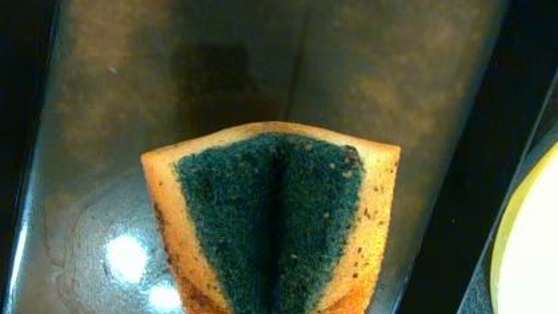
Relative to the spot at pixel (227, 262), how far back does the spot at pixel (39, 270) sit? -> I'd say 10.2 cm.
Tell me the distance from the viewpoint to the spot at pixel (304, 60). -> It's roughly 18.0 cm from the lens.
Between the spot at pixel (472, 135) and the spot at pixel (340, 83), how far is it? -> Straight line: 6.2 cm.
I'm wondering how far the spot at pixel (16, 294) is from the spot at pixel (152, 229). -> Just about 6.5 cm.
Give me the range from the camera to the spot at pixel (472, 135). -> 19.0 cm.
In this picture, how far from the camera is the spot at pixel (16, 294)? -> It's 17.9 cm away.
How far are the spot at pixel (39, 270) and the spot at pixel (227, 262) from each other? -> Just about 14.1 cm.
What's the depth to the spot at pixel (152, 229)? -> The depth is 18.3 cm.
